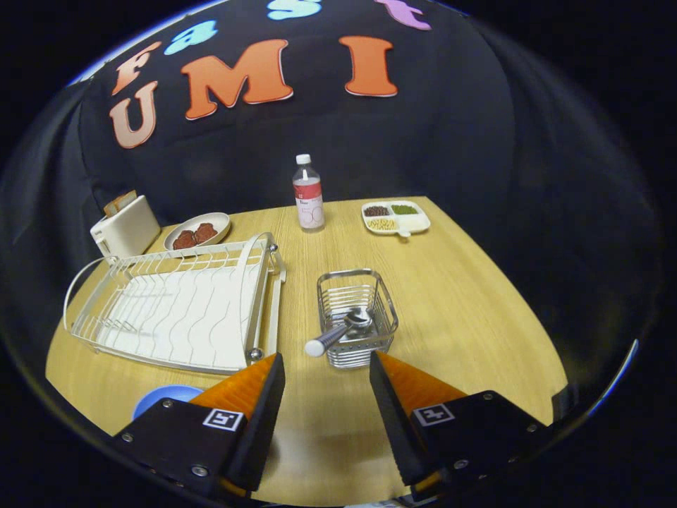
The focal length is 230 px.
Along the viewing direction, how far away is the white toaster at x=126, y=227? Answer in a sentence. Relative to the camera, the white toaster at x=126, y=227 sits at a depth of 409 millimeters.
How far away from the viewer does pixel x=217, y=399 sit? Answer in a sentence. Relative to the camera, pixel x=217, y=399 sits at a depth of 73 millimeters.
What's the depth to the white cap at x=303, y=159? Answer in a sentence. The depth at the white cap at x=303, y=159 is 416 millimeters.
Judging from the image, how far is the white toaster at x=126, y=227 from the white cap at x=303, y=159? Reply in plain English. Straight-line distance, the white toaster at x=126, y=227 to the white cap at x=303, y=159: 498 millimeters.
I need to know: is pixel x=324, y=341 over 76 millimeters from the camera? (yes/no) yes
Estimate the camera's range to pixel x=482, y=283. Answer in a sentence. Pixel x=482, y=283 appears at a camera distance of 358 millimeters.
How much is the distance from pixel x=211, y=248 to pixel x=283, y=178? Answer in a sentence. Pixel x=211, y=248 and pixel x=283, y=178 sit about 406 millimeters from each other.
